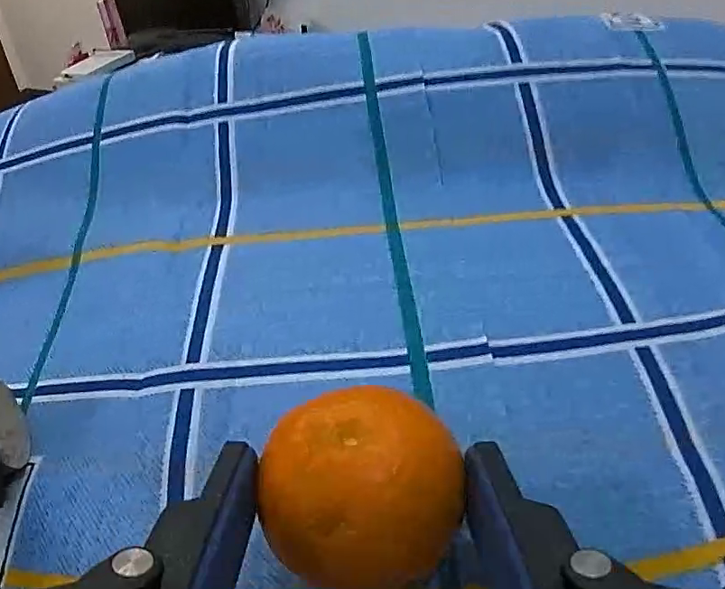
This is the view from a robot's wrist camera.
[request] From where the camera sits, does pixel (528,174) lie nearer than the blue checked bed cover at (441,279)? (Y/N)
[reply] N
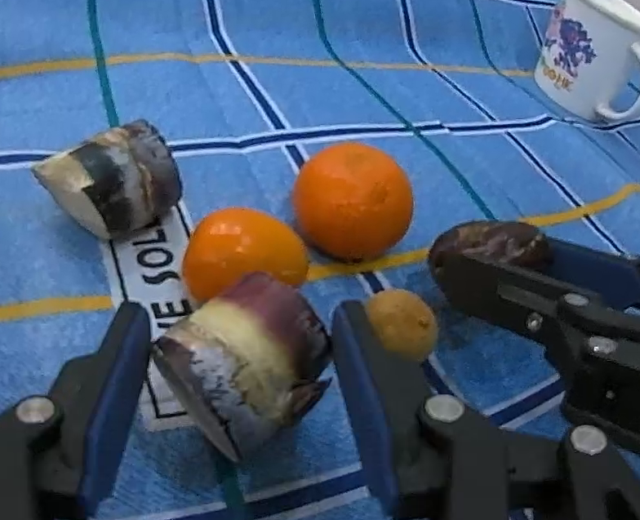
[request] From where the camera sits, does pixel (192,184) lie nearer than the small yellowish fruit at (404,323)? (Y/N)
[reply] N
